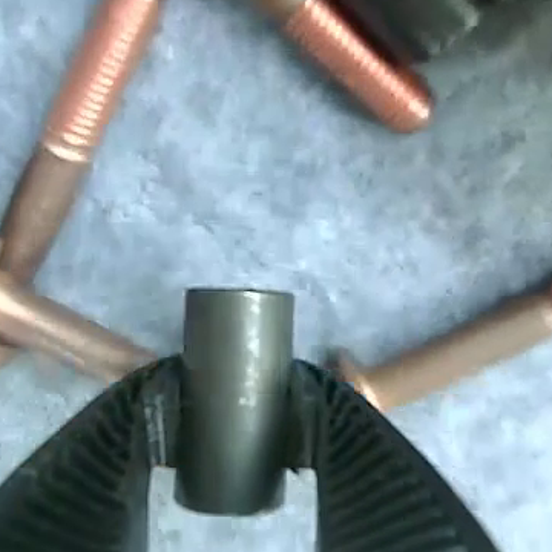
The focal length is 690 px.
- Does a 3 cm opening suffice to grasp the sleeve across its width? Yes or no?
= Yes
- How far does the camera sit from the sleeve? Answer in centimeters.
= 10.9
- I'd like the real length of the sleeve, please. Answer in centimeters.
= 3.7
